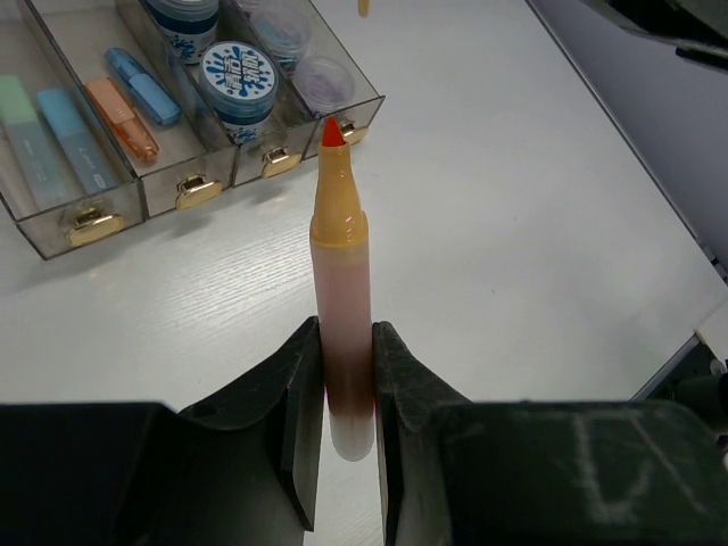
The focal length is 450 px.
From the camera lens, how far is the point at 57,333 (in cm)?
31.8

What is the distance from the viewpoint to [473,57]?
60.1cm

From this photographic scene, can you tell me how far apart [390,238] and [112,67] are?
302 millimetres

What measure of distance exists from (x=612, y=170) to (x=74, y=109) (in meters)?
0.646

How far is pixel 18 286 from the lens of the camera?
0.320 meters

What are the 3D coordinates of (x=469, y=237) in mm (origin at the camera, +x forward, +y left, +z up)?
(487, -112, 46)

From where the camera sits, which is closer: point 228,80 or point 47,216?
point 47,216

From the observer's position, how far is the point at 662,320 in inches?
21.91

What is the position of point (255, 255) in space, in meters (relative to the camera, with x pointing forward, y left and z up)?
(0.392, 0.098, 0.021)

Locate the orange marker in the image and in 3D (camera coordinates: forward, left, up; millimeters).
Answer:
(339,240), at (103, 6, 9)

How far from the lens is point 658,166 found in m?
0.694

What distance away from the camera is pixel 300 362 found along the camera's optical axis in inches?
4.06

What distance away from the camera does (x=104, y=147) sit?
36.1 centimetres

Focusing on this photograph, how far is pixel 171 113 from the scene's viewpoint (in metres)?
0.392

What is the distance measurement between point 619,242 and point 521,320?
0.705 ft

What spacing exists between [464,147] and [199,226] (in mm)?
322

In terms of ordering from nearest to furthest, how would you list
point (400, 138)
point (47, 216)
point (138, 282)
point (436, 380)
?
point (436, 380)
point (47, 216)
point (138, 282)
point (400, 138)

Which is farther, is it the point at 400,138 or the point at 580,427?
the point at 400,138
